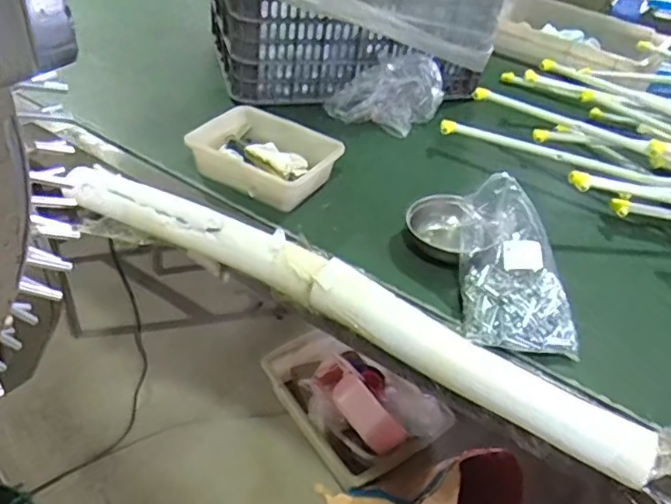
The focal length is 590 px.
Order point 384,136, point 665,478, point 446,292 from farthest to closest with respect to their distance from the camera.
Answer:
point 384,136, point 446,292, point 665,478

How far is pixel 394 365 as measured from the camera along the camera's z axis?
854 mm

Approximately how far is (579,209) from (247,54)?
73.1 cm

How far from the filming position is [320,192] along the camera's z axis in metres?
1.052

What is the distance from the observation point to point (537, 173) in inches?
48.30

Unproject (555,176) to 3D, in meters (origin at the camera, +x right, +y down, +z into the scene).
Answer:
(0.452, -0.156, 1.208)

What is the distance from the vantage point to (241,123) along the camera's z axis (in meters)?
1.108

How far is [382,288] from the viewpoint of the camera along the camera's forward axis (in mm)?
856

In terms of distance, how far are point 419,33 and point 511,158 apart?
328mm

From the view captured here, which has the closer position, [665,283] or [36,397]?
[665,283]

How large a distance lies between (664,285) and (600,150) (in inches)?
13.39

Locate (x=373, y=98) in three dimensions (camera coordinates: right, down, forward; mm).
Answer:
(81, -325, 1245)

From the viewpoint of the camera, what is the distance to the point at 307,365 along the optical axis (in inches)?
70.98

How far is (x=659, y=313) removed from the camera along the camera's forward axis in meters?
0.973

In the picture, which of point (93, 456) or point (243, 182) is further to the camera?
point (93, 456)

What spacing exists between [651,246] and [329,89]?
0.721m

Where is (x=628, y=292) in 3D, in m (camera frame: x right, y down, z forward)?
(0.500, 0.068, 1.002)

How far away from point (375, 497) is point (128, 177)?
99.8 centimetres

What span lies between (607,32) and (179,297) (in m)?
1.595

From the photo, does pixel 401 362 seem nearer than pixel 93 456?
Yes

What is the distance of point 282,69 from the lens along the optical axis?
1232 millimetres

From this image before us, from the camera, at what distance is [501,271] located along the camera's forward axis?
2.825ft

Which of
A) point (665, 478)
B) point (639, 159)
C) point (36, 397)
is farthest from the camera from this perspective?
point (36, 397)
